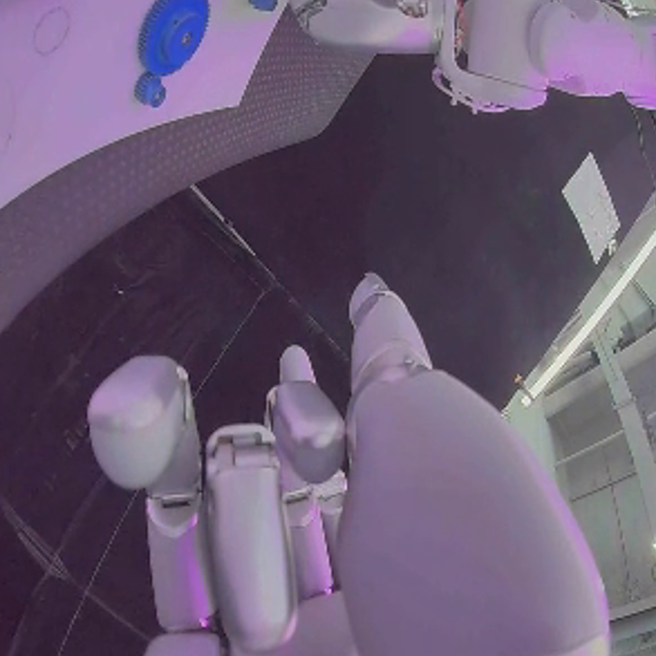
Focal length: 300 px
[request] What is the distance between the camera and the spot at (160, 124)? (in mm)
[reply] It's roughly 266 mm from the lens.
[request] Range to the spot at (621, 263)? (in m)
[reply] I'd estimate 1.955 m.
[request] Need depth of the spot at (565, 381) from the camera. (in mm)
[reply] Approximately 2575 mm.
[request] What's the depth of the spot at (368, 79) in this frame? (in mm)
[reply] 875 mm from the camera.
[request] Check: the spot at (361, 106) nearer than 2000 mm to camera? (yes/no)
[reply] Yes
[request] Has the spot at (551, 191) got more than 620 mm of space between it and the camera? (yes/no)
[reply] Yes
